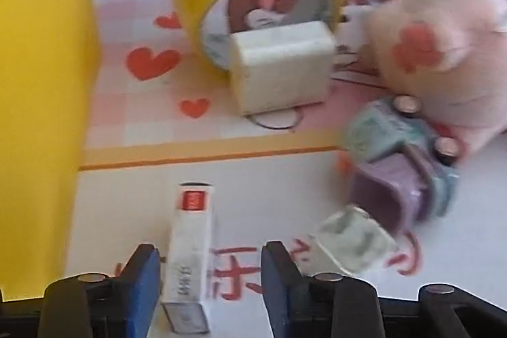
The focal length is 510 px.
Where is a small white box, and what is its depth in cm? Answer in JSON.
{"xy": [190, 262], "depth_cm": 18.5}
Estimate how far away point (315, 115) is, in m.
0.277
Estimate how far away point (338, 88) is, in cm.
29.2
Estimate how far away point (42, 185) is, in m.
0.194
